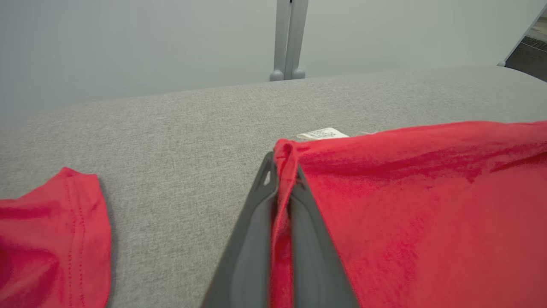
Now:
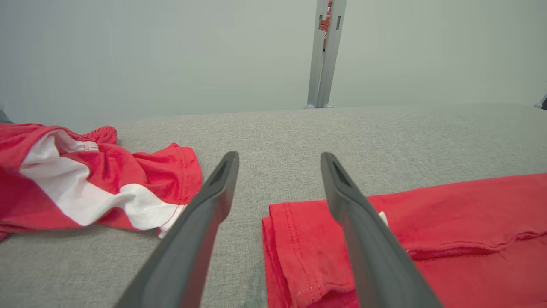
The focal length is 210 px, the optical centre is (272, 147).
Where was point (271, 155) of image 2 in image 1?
[233, 172]
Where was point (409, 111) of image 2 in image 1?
[401, 81]
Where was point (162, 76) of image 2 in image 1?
[72, 39]
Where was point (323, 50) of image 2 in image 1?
[290, 1]
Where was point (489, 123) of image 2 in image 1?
[489, 95]
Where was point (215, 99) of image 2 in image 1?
[154, 68]
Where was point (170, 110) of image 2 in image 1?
[94, 86]
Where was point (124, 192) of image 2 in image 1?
out of view
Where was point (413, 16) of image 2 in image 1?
out of view
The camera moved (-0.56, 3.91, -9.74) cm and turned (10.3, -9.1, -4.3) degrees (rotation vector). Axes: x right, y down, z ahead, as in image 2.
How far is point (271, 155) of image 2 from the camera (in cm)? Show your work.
Same point in image 1: (233, 172)
Lens distortion: small
With the camera's turn undone = (233, 172) rotated by (-10.3, 9.1, 4.3) degrees = (263, 209)
Disparity in y = 209 - 155 = 54 px
Pixels from centre = 209 - 147 = 62 px
Depth = (focal length * move down - pixels from centre * move ahead) / disparity = (210 * 3.91 - 62 * (-9.74)) / 54 = (821.1 - (-603.88)) / 54 = 1424.98 / 54 = 26.4 cm
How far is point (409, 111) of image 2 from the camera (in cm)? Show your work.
Same point in image 1: (401, 81)
Lens distortion: small
With the camera's turn undone = (401, 81) rotated by (-10.3, 9.1, 4.3) degrees = (450, 127)
Disparity in x = 450 - 409 = 41 px
Pixels from centre = 450 - 272 = 178 px
Depth = (focal length * move right - pixels from centre * move ahead) / disparity = (210 * (-0.56) - 178 * (-9.74)) / 41 = (-117.6 - (-1733.72)) / 41 = 1616.12 / 41 = 39.4 cm
